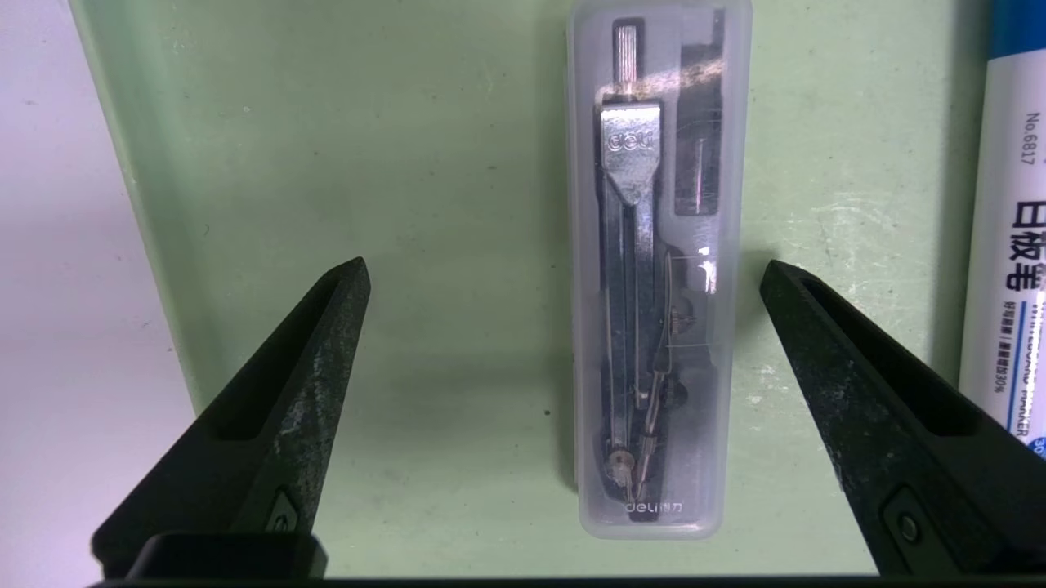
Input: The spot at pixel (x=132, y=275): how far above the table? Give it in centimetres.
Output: approximately 0.0 cm
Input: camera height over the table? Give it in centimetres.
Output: approximately 12.4 cm
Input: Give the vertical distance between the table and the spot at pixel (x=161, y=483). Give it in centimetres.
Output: approximately 7.1 cm
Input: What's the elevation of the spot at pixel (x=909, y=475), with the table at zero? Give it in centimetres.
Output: approximately 5.6 cm
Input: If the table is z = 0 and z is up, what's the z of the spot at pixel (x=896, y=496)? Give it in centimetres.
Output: approximately 5.4 cm
